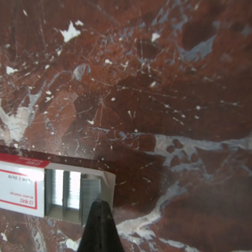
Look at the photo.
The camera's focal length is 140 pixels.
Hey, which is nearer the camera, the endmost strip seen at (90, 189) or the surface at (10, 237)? The endmost strip seen at (90, 189), by the look of it.
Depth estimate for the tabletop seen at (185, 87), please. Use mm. The tabletop seen at (185, 87) sits about 94 millimeters away.
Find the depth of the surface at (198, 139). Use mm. Somewhere near 100 millimeters.
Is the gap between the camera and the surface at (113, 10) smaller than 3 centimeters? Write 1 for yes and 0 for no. 0
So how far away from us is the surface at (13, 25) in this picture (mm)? That's 82 millimeters.
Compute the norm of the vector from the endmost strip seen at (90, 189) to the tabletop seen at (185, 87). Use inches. 3.3 inches
